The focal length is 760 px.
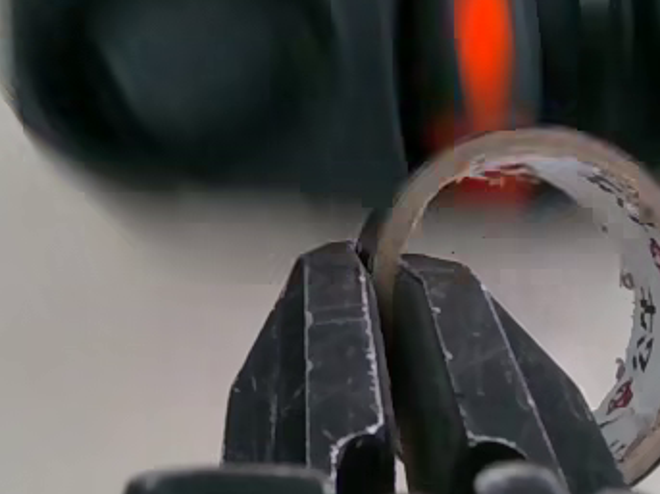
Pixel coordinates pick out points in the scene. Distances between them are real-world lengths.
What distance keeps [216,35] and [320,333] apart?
9.9cm

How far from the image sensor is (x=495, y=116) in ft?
0.484

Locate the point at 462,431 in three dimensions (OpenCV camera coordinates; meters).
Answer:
(0.011, 0.016, 0.064)

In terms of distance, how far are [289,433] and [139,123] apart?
0.339 ft

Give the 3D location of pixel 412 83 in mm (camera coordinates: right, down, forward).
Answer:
(17, -33, 153)

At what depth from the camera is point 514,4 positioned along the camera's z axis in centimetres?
15.3

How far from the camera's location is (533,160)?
0.115 metres

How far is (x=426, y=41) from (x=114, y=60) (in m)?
0.063

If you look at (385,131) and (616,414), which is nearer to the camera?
(616,414)

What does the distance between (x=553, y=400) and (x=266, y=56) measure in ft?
0.348

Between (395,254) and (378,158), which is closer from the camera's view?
(395,254)

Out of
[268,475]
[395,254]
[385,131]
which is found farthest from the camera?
[385,131]

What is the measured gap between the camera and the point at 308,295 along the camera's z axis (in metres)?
0.081

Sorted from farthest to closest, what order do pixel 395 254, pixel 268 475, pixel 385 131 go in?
pixel 385 131 → pixel 395 254 → pixel 268 475

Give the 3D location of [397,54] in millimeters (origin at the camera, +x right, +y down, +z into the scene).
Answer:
(14, -40, 157)

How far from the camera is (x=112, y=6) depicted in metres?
0.155

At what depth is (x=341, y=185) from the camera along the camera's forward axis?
14.9 cm

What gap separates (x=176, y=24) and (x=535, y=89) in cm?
7.4

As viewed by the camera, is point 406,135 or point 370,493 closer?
point 370,493

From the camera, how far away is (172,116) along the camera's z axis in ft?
0.497

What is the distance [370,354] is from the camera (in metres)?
0.071

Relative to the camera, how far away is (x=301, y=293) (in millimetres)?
82
